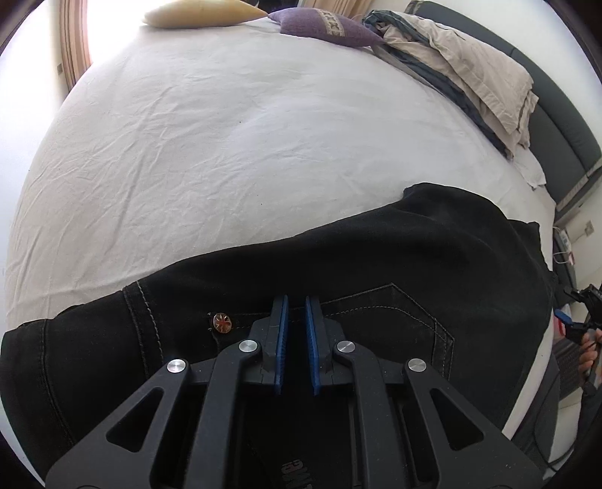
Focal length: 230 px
Query: At what distance from the camera does the white-sheeted bed at x=226, y=151 appear? Answer in inches.
Result: Depth: 7.8 inches.
Query: Which is closer: pixel x=131, y=197, the button at x=222, y=324?
Result: The button at x=222, y=324 is closer to the camera.
Query: So how far away from us is pixel x=480, y=330 in this picture? Answer in inches.
Result: I'd estimate 5.6 inches.
Query: Which object lies further away from the lens, pixel x=184, y=114 or pixel x=426, y=350?
Result: I'd go with pixel x=184, y=114.
